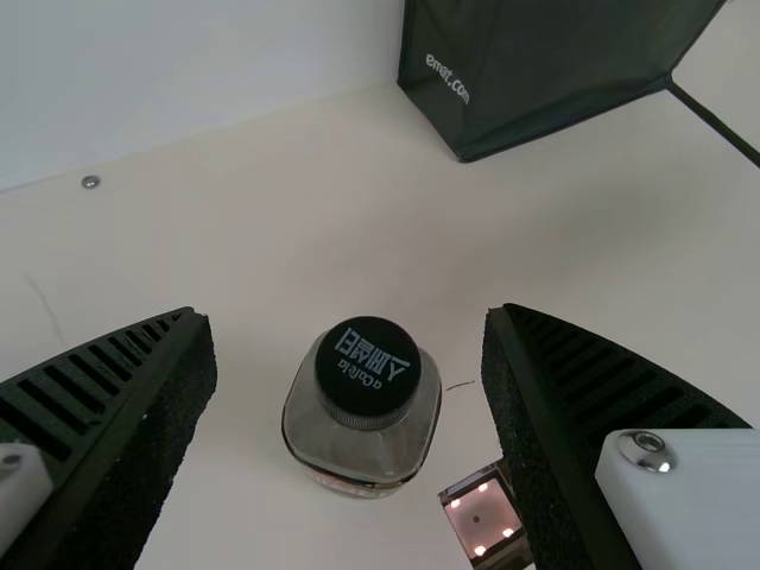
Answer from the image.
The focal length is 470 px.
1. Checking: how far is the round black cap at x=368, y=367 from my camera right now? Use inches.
6.5 in.
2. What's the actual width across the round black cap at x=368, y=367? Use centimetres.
3.7 cm.
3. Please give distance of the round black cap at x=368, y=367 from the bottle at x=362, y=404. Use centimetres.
1.3 cm.
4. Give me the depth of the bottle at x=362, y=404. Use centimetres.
16.0 cm.
